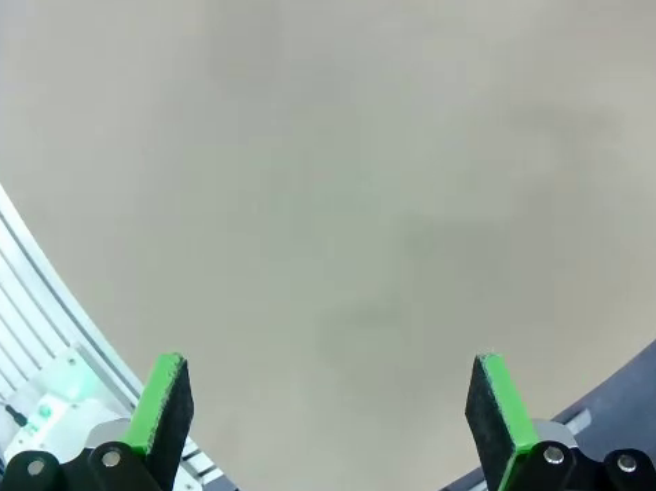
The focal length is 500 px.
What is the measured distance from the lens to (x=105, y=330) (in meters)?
0.393

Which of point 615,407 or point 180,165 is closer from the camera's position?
point 180,165

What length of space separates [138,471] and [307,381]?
33.5 cm

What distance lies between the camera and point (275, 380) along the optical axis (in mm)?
410

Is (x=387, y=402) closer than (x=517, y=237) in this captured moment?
No

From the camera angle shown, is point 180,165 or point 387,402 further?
point 387,402

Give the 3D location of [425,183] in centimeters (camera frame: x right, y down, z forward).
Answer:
(7.5, -4.7, 37.6)

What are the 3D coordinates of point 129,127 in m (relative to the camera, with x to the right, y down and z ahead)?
(-0.151, -0.090, 0.355)

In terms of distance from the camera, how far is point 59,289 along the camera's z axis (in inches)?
20.49

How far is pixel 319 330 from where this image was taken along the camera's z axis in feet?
1.314

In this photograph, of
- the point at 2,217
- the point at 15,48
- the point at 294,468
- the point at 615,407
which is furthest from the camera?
the point at 615,407

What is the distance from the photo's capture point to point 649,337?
0.424m

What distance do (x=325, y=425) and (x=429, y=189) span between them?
22.2cm

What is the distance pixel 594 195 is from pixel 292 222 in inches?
10.08

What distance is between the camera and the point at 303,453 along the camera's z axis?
0.429 meters

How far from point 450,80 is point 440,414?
0.937 ft

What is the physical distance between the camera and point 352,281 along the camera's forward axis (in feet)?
1.286

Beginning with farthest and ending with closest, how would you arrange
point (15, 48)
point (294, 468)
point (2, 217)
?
1. point (2, 217)
2. point (294, 468)
3. point (15, 48)

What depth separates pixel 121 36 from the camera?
0.338 m

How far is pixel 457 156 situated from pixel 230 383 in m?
0.262

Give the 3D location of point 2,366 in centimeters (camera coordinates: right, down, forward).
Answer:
(-42.3, 15.7, 54.3)

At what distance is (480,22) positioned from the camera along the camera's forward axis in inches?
13.75

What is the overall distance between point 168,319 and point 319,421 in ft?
0.515
